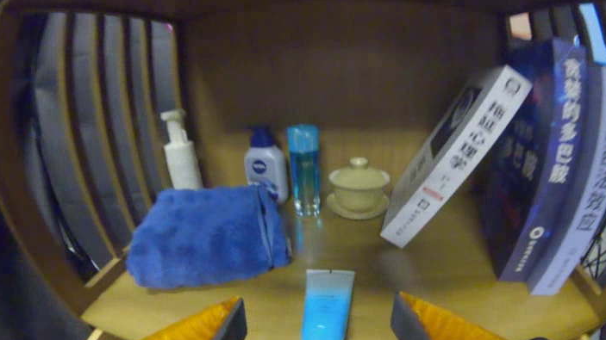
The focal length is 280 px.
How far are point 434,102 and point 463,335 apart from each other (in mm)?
451

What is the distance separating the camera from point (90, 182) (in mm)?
345

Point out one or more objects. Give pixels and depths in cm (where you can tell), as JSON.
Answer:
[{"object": "countertop", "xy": [451, 262], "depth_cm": 35.8}, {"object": "blue tube", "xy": [327, 314], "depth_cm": 24.0}, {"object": "lidded tea cup", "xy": [359, 188], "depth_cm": 46.8}, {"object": "folded blue towel", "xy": [205, 234], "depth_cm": 36.8}, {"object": "lotion bottle", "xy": [265, 166], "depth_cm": 51.5}, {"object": "clear blue bottle", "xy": [303, 168]}]

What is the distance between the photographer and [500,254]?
0.31 meters

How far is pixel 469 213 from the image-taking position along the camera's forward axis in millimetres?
479

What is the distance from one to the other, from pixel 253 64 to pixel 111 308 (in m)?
0.51

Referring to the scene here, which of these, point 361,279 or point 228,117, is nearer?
point 361,279

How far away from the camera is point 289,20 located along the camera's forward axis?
1.407ft

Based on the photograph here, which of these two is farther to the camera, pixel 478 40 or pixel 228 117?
pixel 228 117

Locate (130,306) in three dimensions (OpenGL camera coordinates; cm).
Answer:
(-24.3, -20.6, -29.0)

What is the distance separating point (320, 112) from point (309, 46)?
0.450ft

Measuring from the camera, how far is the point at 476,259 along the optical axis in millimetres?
353

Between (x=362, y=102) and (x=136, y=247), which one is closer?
(x=136, y=247)

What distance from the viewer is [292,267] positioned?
15.03 inches

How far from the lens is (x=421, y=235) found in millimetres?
434

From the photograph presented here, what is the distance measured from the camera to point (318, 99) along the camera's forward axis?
0.48m

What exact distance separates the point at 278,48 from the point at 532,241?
51.3 cm

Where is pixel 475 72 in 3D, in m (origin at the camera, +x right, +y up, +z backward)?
(0.288, 0.200, -0.391)
